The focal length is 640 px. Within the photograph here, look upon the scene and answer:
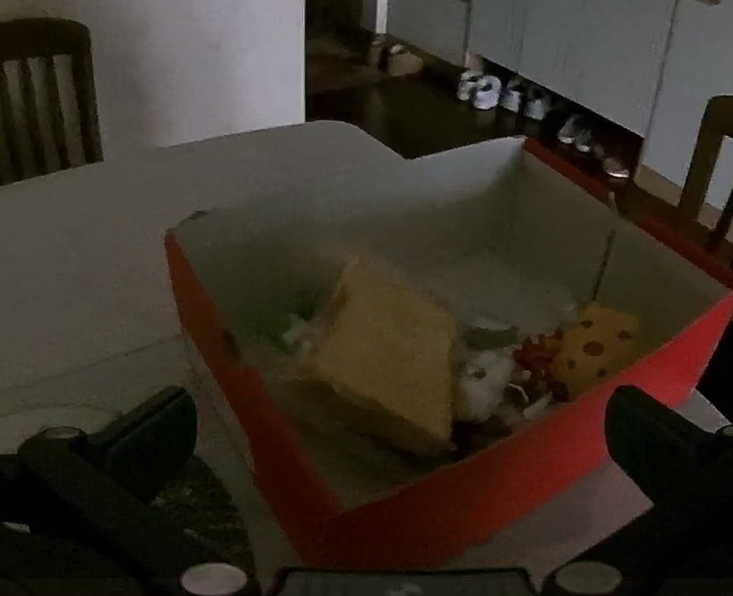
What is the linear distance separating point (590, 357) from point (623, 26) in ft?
6.487

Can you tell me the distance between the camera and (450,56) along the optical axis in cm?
274.3

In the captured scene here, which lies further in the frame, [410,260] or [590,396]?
[410,260]

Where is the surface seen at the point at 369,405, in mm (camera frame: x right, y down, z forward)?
(1, 53, 311)

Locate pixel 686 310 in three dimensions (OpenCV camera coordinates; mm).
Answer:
(203, 11, 373)

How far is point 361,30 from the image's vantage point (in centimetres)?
312.6

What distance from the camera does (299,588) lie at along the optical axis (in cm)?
6.3

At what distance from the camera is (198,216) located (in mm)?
356

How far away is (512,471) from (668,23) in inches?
77.62

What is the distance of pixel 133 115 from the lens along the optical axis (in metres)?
1.275

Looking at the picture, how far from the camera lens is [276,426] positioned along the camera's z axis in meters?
0.258

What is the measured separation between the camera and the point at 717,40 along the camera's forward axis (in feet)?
5.346

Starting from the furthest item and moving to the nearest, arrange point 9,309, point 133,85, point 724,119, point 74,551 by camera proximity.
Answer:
1. point 133,85
2. point 724,119
3. point 9,309
4. point 74,551

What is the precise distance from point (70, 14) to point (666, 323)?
1.184 m

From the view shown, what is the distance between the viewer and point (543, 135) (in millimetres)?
2392

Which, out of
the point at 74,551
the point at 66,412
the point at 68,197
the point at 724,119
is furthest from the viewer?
the point at 724,119

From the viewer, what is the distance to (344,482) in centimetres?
33.5

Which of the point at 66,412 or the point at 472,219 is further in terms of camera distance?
the point at 472,219

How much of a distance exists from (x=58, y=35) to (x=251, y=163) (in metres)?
0.683

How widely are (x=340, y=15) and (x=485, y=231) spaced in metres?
3.021

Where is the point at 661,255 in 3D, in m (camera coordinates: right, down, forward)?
(0.188, -0.025, 0.380)

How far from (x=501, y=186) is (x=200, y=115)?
3.465 ft

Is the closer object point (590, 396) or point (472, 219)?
point (590, 396)
